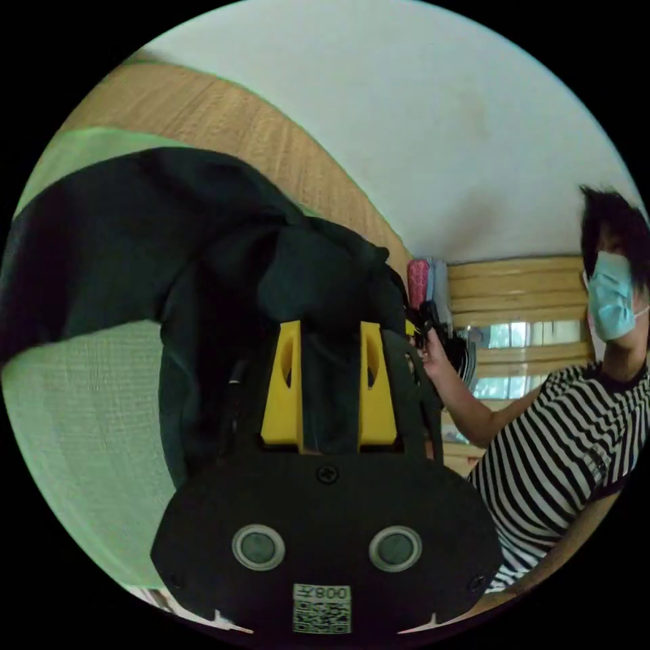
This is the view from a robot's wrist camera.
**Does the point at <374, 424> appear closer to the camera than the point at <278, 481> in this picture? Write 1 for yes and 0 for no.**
0

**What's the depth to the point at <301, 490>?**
~0.042 m.

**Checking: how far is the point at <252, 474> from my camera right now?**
~0.045 m.

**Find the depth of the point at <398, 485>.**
~0.042 m.

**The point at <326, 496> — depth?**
~0.041 m.

